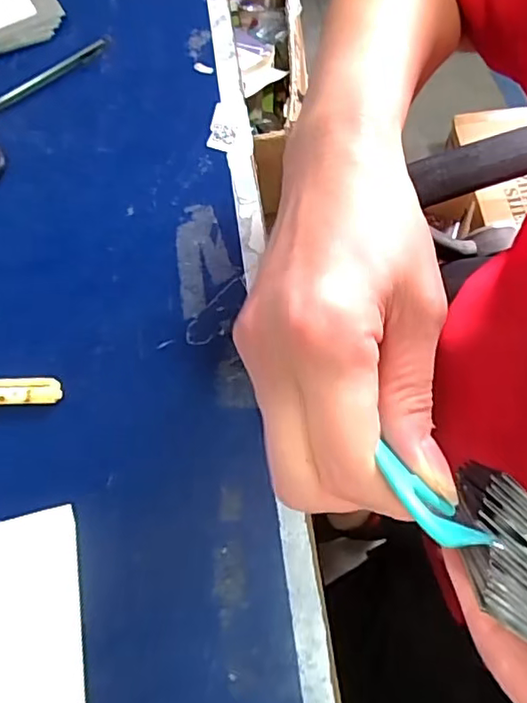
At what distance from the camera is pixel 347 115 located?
197mm

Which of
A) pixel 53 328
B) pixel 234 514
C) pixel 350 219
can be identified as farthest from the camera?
pixel 53 328

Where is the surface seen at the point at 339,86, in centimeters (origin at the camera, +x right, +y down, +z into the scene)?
(3.1, -10.8, 20.8)

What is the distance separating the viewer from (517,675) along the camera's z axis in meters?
0.237

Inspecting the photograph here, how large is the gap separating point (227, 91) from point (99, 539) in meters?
0.347

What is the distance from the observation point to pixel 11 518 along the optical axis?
0.397 metres

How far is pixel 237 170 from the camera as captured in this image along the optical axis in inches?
17.15

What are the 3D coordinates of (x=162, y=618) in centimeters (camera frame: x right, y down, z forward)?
(-5.5, 14.4, 37.6)

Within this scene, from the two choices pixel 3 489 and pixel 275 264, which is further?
pixel 3 489

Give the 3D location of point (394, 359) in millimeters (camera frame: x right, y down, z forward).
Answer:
(43, 0, 185)

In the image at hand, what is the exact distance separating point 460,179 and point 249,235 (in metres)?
0.231

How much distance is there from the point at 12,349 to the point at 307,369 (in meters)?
0.316

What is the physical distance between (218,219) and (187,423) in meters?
0.150

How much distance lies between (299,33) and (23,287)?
19.27 inches

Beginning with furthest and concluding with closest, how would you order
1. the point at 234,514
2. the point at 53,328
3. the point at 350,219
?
1. the point at 53,328
2. the point at 234,514
3. the point at 350,219

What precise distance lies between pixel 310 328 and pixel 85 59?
44.5 centimetres

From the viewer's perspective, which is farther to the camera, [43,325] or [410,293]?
[43,325]

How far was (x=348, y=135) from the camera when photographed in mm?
194

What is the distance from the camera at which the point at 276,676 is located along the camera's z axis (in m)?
0.359

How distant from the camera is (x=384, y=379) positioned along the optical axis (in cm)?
18.6

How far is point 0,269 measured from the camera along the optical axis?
44.2 cm

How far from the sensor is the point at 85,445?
39.8 cm

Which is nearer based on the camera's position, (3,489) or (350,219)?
(350,219)
